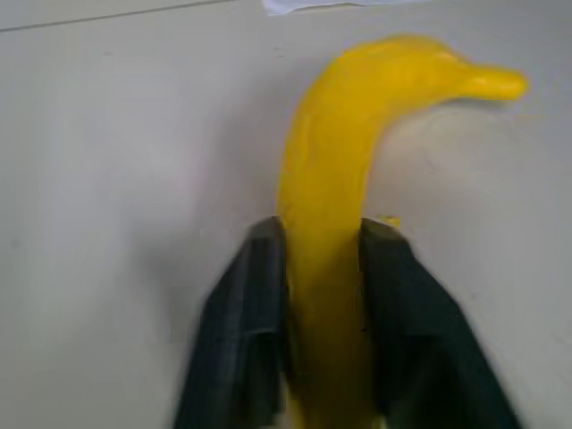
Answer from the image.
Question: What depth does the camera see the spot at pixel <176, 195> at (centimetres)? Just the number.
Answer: 12.1

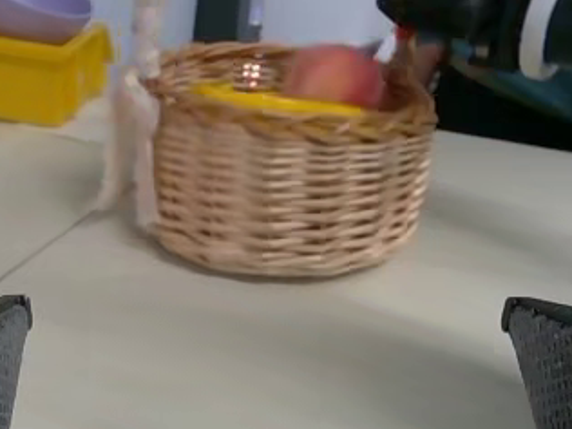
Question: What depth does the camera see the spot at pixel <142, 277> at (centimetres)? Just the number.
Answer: 41.2

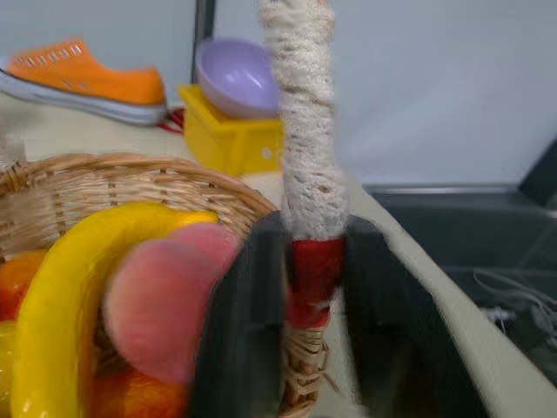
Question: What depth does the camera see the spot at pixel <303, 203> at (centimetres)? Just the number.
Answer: 8.1

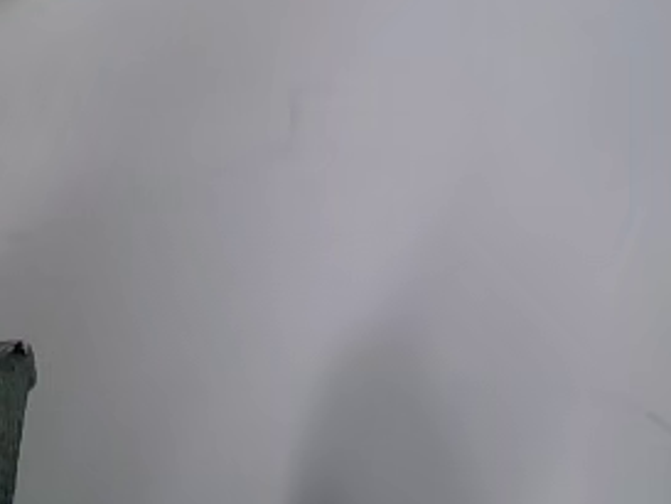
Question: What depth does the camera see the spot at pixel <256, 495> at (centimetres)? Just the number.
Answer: 14.9

